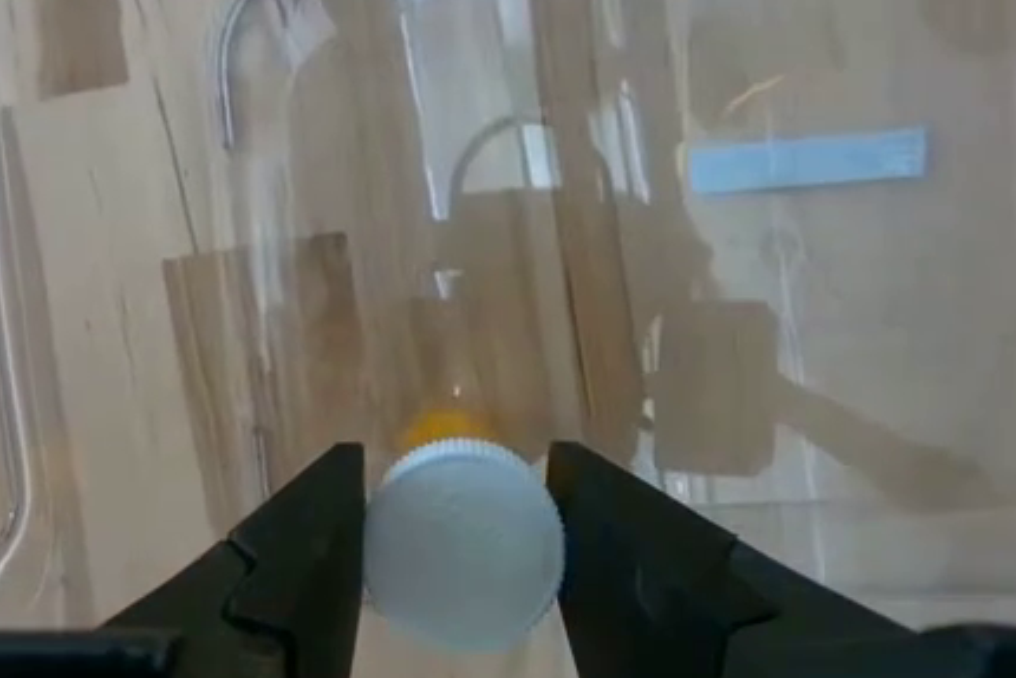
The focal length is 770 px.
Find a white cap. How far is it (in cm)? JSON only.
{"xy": [464, 537], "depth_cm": 9.0}
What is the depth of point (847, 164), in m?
0.148
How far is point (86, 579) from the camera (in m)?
0.178
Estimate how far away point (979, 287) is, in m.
0.148
